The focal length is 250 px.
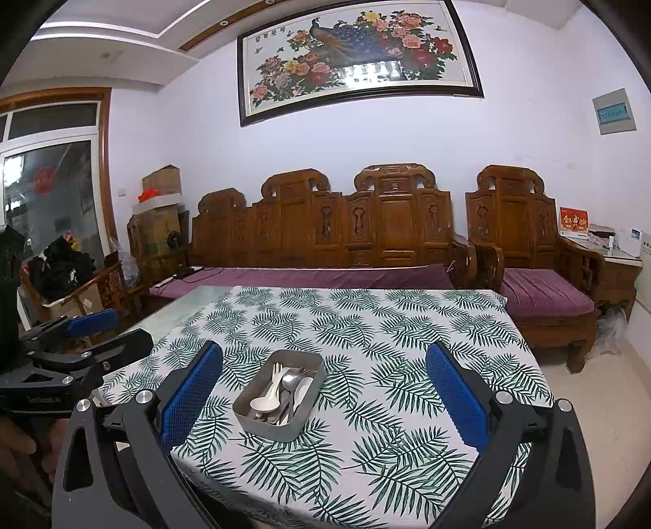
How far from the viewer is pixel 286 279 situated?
1518mm

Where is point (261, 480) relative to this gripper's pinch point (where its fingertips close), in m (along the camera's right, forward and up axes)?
(-0.099, 0.156, -0.286)

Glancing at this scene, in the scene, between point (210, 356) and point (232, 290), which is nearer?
point (210, 356)

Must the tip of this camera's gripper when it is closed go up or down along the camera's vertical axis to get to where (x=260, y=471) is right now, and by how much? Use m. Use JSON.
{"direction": "down", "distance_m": 0.281}

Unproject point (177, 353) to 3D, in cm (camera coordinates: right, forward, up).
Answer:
(-44.7, 64.2, -23.8)

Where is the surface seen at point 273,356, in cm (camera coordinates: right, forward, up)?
(-11.5, 54.1, -18.5)

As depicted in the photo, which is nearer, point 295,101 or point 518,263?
point 518,263

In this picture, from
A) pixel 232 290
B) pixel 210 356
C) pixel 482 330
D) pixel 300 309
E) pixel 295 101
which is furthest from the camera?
pixel 295 101

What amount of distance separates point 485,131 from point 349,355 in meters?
1.609

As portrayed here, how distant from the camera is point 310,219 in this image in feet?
5.565

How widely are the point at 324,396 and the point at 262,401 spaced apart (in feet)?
0.414

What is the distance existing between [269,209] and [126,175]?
64.48 inches

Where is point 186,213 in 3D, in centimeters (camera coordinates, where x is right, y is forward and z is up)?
(-134.1, 214.1, 60.3)

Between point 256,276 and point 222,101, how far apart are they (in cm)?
158.0

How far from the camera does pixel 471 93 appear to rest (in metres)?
1.111

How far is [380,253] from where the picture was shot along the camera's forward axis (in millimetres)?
1551

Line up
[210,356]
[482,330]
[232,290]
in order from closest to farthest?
[210,356] < [482,330] < [232,290]

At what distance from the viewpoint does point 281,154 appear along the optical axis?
66.43 inches

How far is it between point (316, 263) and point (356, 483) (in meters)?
1.482

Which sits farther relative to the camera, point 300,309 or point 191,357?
point 300,309

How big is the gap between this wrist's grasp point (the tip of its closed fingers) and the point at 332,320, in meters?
0.651

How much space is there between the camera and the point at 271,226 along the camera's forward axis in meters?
1.799

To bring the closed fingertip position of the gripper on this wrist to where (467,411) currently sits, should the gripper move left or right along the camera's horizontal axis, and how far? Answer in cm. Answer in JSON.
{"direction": "right", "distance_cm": 5.2}

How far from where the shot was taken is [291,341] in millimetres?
680

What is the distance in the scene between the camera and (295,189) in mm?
1699

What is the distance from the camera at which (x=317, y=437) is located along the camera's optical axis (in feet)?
1.219

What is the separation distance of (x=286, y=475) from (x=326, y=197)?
5.219ft
